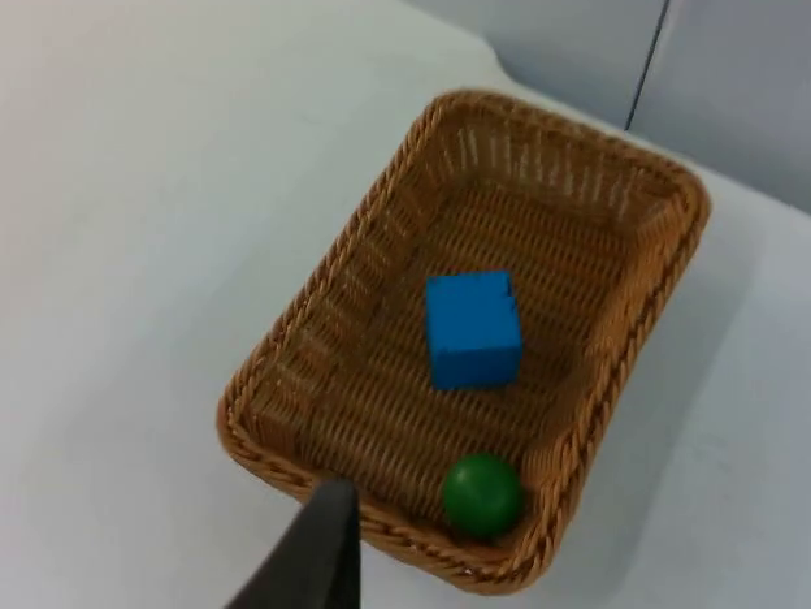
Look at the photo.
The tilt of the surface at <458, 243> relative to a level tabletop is 1 deg.
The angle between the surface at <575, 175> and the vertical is 16 deg.
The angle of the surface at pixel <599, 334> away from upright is 22 deg.
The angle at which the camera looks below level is 60 deg.
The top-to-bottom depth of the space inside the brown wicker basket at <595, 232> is 5.4 cm.
